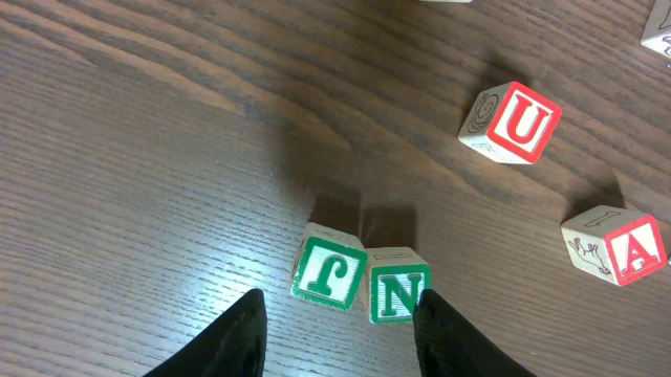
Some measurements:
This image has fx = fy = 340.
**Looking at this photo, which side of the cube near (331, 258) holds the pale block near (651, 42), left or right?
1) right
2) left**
1)

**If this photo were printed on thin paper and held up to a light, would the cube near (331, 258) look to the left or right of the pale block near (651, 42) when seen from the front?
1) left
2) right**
1)

